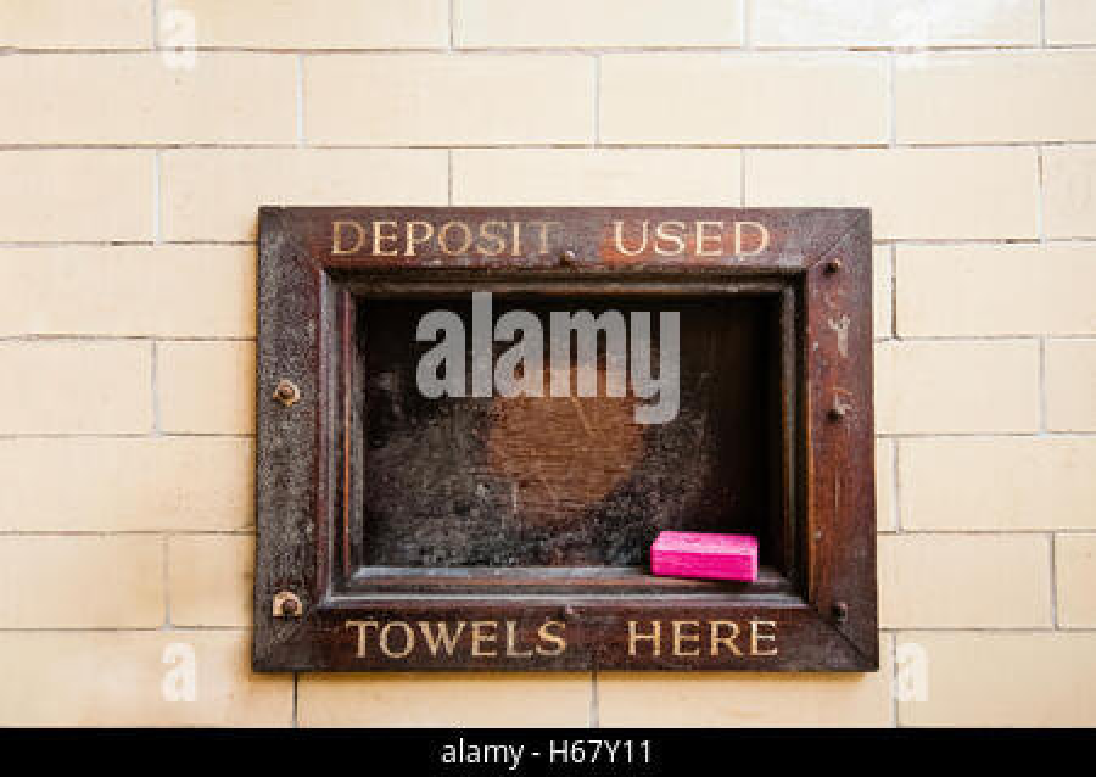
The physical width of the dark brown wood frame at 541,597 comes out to 472 millimeters.
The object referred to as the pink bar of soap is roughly 81 millimeters long.
